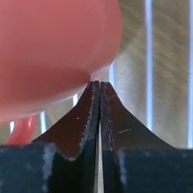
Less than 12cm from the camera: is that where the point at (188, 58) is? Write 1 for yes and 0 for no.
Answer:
0
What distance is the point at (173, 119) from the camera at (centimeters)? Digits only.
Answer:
19.6
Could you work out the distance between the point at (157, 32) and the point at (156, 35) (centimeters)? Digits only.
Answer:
0.2
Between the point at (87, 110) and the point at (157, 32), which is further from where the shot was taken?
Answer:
point at (157, 32)
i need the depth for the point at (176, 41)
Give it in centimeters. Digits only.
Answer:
18.9
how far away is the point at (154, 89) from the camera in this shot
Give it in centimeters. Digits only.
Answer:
19.6
